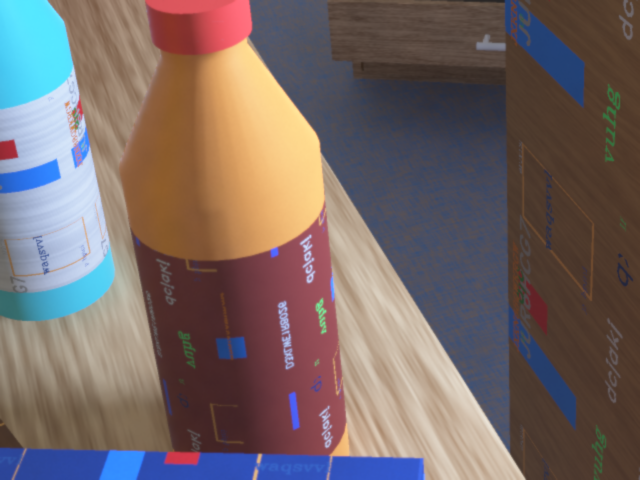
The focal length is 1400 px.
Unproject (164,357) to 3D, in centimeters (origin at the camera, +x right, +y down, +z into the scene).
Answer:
(-5.1, 3.9, 45.9)

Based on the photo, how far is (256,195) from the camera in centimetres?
41.4

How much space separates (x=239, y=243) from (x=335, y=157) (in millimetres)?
1678

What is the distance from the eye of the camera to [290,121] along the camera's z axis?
1.394ft

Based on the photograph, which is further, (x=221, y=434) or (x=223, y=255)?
(x=221, y=434)

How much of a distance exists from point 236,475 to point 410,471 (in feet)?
0.158

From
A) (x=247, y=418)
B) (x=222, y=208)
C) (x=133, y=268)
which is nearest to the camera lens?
(x=222, y=208)

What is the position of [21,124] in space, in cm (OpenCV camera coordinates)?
(-11.5, -4.5, 53.9)

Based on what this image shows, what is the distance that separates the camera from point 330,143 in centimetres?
212.9

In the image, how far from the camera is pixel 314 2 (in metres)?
2.555

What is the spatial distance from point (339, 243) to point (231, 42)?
0.225 metres

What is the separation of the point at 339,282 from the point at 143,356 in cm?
9.0

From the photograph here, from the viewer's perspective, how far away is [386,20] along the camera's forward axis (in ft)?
6.597

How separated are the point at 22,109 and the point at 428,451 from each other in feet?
0.659

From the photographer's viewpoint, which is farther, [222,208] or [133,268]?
[133,268]

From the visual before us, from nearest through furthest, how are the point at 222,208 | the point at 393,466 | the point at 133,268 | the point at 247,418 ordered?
the point at 393,466, the point at 222,208, the point at 247,418, the point at 133,268

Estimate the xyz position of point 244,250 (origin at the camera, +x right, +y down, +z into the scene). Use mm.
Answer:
(-23, 3, 422)

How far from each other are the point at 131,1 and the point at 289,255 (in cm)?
46.1

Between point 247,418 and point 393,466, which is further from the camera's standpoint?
point 247,418

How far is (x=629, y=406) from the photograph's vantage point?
950mm

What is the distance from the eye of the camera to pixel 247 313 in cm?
43.5

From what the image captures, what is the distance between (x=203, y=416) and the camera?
46.2 cm

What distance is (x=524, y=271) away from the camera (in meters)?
1.091
